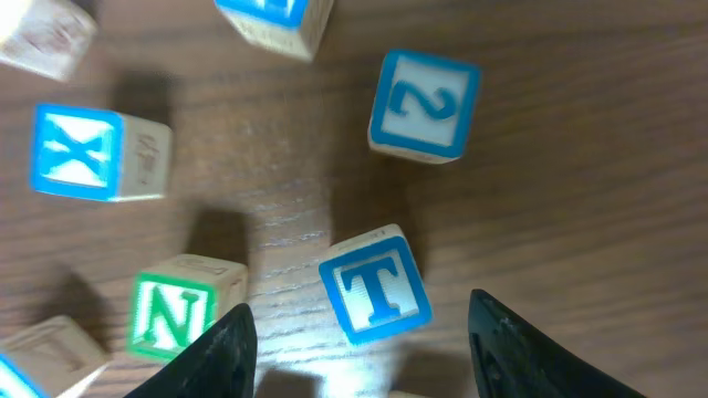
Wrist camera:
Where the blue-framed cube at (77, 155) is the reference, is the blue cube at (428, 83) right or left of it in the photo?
right

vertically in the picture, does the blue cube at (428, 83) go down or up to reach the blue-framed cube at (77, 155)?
down

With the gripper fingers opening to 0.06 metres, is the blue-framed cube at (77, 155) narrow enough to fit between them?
yep

